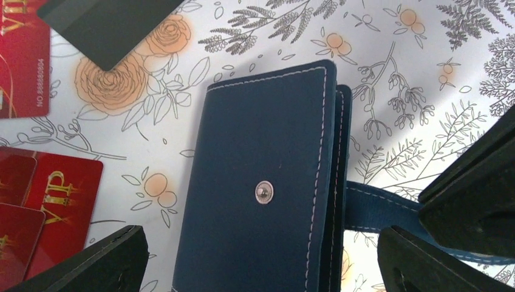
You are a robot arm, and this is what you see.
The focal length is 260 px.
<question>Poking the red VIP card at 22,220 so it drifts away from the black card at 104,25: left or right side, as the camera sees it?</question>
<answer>Right</answer>
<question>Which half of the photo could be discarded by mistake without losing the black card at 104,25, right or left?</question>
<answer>Right</answer>
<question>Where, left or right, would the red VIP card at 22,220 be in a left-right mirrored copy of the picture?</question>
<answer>Right</answer>
